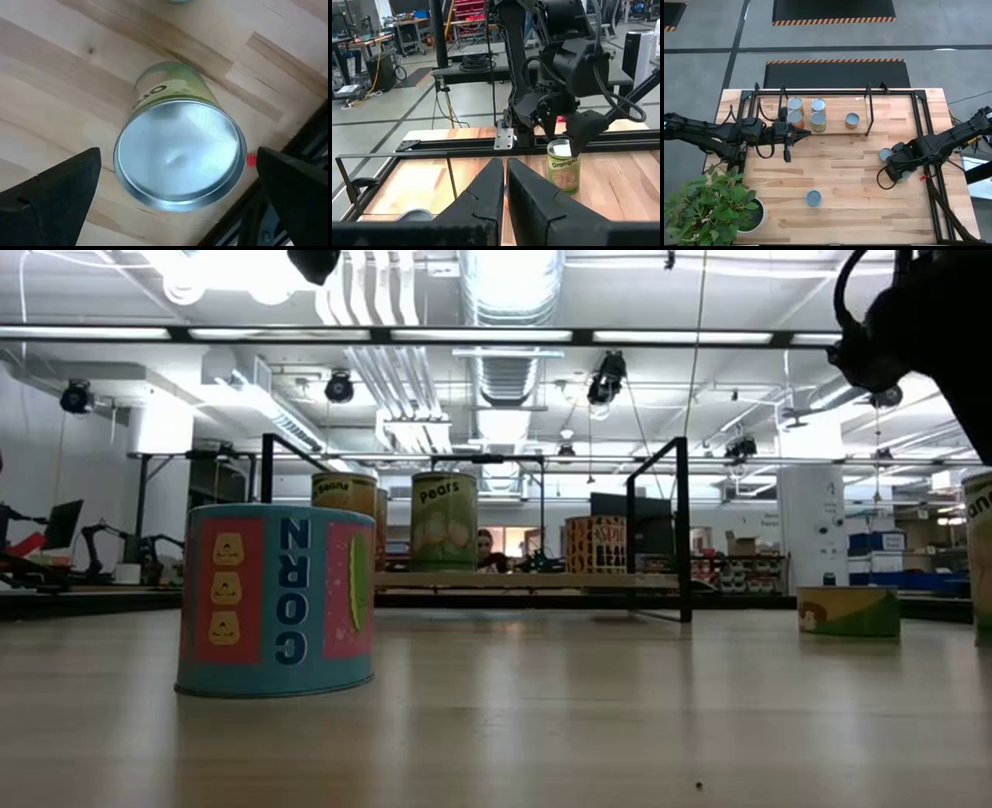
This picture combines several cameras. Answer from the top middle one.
Between the green-labelled silver-topped tin at (565,167) and the spot at pixel (555,79), the one closer to the camera is the spot at pixel (555,79).
Measured from the camera, the spot at pixel (548,97) is seventeen inches away.
The spot at pixel (410,84) has a depth from the camera of one hundred seventy-six inches.
The spot at pixel (573,76) has a depth from the camera of fourteen inches.
Between the spot at pixel (353,167) and the green-labelled silver-topped tin at (565,167), the distance is eighty-seven inches.
The camera's distance to the spot at pixel (439,34) comes out to forty inches.
